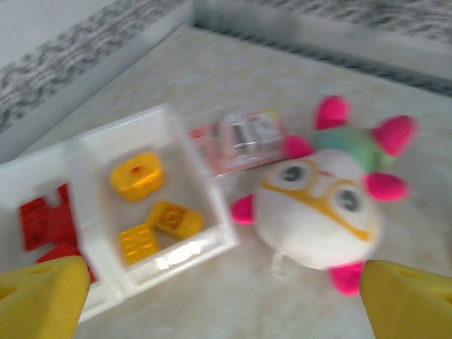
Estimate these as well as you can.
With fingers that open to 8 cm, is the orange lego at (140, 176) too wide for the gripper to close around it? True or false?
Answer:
False
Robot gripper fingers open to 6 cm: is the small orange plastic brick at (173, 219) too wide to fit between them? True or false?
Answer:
False
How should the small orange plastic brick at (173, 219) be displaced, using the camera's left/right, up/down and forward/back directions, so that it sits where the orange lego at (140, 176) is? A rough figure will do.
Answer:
Left 4 cm; up 5 cm; forward 2 cm
